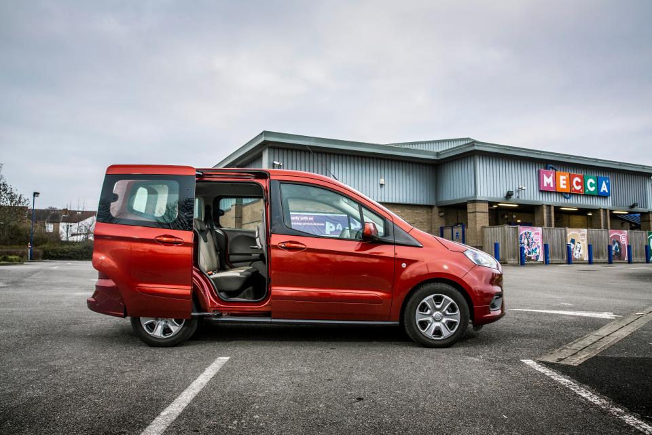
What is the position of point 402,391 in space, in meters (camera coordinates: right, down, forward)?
(0.57, 1.29, 3.13)

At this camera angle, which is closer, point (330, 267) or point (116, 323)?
point (330, 267)

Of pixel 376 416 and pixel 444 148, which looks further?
pixel 444 148

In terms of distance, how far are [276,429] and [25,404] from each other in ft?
5.82

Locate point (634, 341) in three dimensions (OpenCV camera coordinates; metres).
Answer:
(3.47, 1.39, 4.73)

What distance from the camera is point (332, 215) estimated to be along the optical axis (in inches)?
172

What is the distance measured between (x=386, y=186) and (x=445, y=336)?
19532 millimetres

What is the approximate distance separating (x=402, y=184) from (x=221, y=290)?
20.1 m

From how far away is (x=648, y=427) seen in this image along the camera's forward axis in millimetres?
2506

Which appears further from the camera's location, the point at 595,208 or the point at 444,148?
the point at 444,148

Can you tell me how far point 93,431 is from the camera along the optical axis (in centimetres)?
245

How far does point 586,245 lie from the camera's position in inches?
943

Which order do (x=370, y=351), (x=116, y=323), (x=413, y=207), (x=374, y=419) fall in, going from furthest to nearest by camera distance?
1. (x=413, y=207)
2. (x=116, y=323)
3. (x=370, y=351)
4. (x=374, y=419)

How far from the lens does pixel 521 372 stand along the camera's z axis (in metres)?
3.60

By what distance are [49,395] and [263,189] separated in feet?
8.65

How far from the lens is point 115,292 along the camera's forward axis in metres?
4.41

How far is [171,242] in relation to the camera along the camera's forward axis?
438 centimetres

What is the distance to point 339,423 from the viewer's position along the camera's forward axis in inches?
101

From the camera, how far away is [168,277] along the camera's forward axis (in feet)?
14.3

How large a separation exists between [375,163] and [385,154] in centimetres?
77

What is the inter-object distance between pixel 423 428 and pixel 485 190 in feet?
73.7

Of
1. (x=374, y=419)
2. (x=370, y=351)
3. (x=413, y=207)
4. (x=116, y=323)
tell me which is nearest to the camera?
(x=374, y=419)

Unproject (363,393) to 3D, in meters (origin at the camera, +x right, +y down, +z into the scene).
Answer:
(0.27, 1.29, 3.08)
